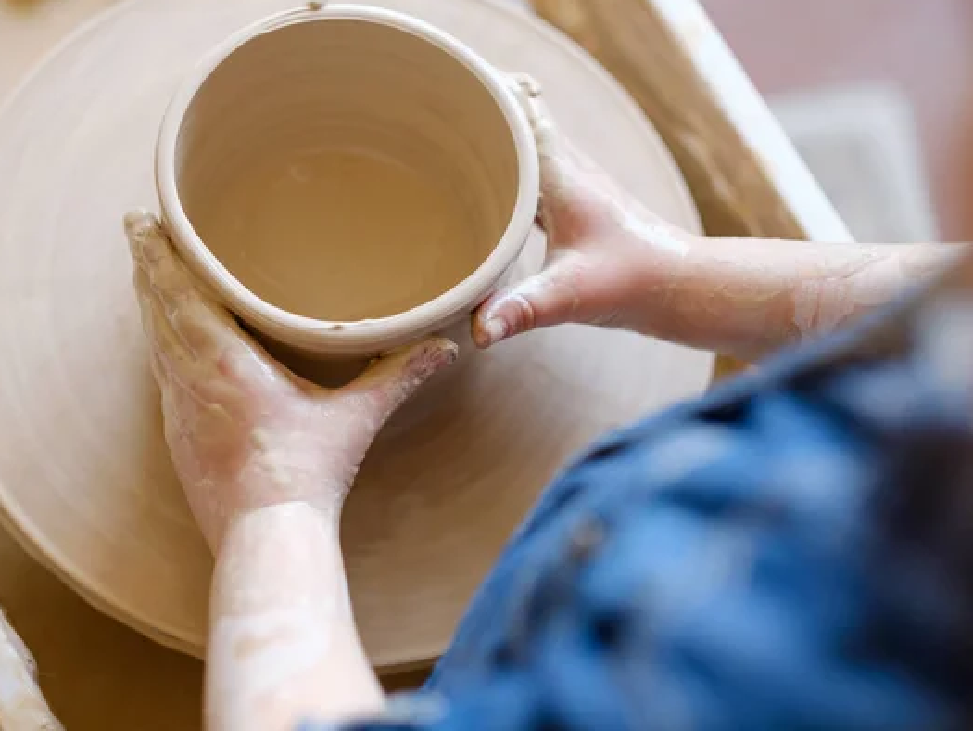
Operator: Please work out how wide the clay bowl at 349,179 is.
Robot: 5.9 inches.
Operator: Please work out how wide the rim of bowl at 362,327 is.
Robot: 5.5 inches.
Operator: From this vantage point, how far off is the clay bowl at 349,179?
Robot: 31.1 inches.
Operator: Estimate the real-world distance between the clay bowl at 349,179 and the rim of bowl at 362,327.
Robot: 6.1 inches.
